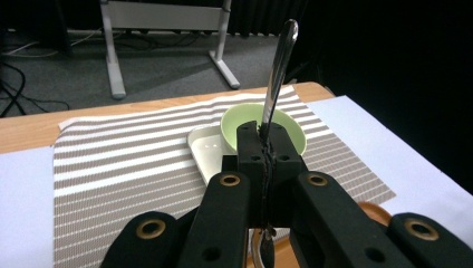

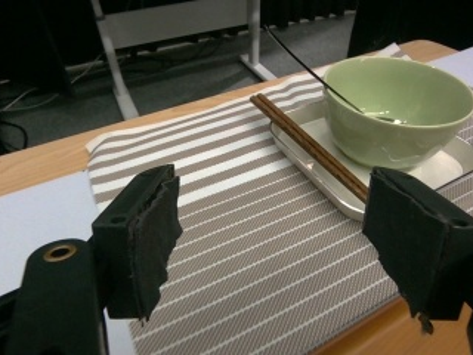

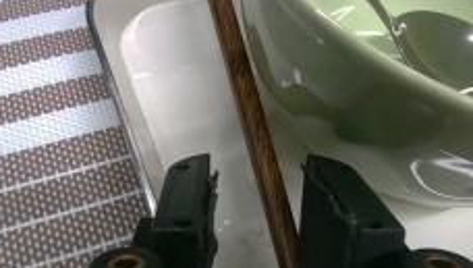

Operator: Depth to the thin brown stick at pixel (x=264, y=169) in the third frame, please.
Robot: Looking through the camera, the thin brown stick at pixel (x=264, y=169) in the third frame is about 0.10 m away.
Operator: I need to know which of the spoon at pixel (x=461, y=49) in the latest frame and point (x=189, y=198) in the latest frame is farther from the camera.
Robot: Between point (x=189, y=198) in the latest frame and the spoon at pixel (x=461, y=49) in the latest frame, the one that lies farther from the camera is the spoon at pixel (x=461, y=49) in the latest frame.
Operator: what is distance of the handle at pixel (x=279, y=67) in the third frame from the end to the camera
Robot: The estimated depth of the handle at pixel (x=279, y=67) in the third frame from the end from the camera is 0.09 m.
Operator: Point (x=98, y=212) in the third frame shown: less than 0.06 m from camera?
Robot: no
